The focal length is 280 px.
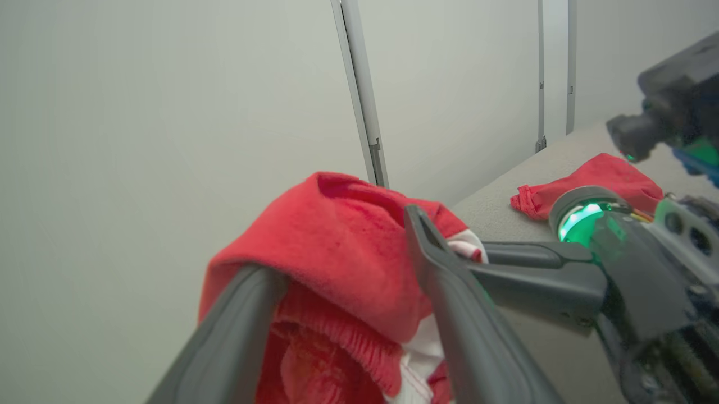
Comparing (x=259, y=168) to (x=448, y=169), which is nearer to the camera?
(x=259, y=168)

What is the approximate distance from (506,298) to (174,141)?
1.767ft

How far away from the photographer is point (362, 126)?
724 millimetres

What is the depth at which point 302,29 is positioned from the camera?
22.76 inches

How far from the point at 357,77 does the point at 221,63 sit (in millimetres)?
326

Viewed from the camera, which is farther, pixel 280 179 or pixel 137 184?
pixel 280 179

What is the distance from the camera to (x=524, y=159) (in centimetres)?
132.6

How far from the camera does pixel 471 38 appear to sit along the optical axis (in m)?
0.92

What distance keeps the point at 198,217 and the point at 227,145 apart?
148 mm

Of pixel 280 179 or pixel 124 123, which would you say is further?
pixel 280 179

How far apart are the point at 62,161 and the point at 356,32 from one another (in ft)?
2.04

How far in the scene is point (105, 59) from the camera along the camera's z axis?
0.39 m

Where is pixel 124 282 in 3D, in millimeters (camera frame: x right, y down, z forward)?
(-399, 151, 448)

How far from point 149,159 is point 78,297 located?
246 millimetres

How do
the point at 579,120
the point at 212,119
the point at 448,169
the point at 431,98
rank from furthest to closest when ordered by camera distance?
the point at 579,120
the point at 448,169
the point at 431,98
the point at 212,119

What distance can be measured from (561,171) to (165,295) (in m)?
0.87

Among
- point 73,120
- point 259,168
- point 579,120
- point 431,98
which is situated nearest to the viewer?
point 73,120

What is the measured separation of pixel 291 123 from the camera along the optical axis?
59.6 cm

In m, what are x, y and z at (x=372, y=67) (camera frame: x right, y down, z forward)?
(0.034, -0.329, 0.709)

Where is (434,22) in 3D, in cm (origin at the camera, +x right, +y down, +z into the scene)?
(22.4, -51.4, 80.7)

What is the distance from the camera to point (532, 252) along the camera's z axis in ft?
0.38

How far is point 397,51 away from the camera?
0.74m

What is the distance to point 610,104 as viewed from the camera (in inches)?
44.69
